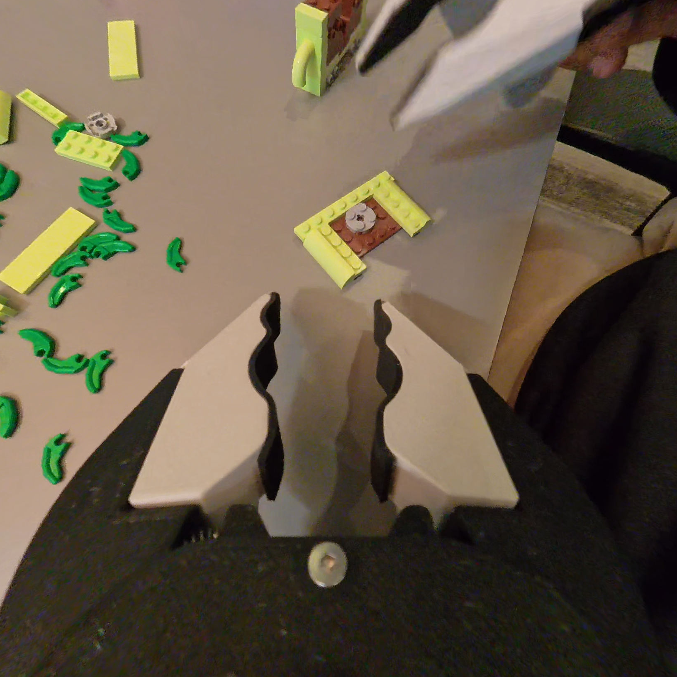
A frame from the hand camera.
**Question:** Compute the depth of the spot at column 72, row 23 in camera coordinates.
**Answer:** Somewhere near 21 centimetres.

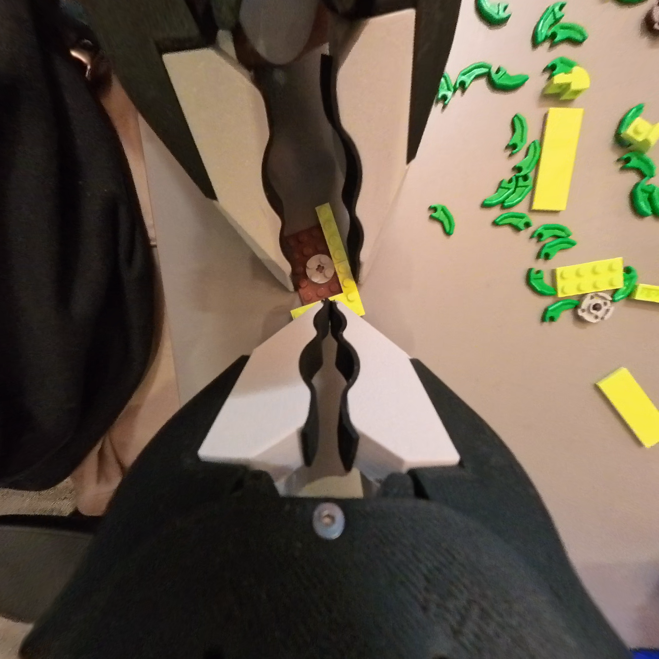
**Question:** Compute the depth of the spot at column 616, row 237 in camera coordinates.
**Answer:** Somewhere near 15 centimetres.

